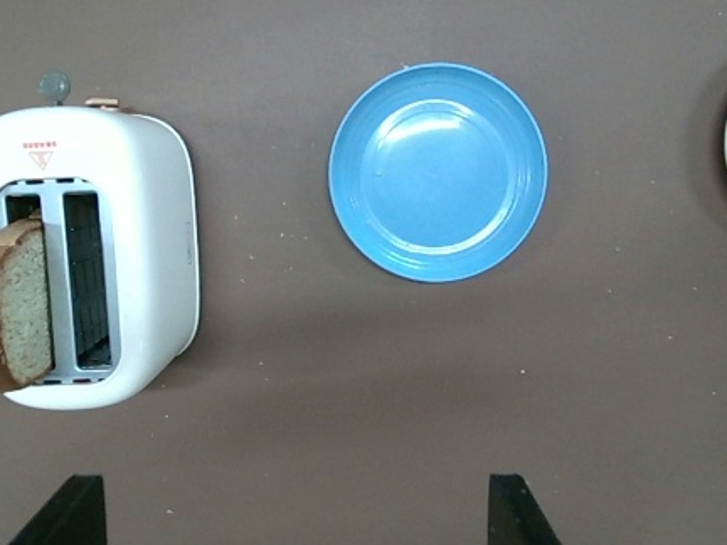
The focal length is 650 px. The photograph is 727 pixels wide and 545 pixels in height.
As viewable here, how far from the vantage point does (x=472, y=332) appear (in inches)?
25.27

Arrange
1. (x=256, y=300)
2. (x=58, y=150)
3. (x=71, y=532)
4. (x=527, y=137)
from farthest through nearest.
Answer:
(x=256, y=300) > (x=527, y=137) > (x=58, y=150) > (x=71, y=532)

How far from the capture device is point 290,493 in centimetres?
66.2

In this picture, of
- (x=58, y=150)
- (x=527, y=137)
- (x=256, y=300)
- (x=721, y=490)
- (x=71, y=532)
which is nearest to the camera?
(x=71, y=532)

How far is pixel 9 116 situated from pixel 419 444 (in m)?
0.467

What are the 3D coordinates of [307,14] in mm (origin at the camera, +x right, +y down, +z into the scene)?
(-52, -238, 588)

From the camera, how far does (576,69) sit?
60.4cm

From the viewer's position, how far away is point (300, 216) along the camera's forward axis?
0.618 m

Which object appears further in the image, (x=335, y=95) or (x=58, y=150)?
(x=335, y=95)

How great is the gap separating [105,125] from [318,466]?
1.276 feet

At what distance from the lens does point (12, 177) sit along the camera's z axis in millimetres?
445

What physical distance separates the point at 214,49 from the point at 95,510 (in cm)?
52.1

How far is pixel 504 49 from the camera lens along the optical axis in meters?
0.599

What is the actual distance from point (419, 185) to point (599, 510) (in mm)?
378

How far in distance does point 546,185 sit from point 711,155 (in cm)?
15.9

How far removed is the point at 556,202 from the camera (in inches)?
24.57

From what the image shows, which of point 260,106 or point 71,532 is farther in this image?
point 260,106

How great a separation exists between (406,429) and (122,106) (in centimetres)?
41.5

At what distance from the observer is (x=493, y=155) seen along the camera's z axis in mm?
605

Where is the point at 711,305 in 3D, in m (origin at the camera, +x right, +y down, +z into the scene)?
(0.338, 0.031, 0.645)

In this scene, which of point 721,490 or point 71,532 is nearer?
point 71,532

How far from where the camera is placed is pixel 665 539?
26.88 inches

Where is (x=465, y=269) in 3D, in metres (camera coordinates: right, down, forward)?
(0.094, -0.003, 0.613)
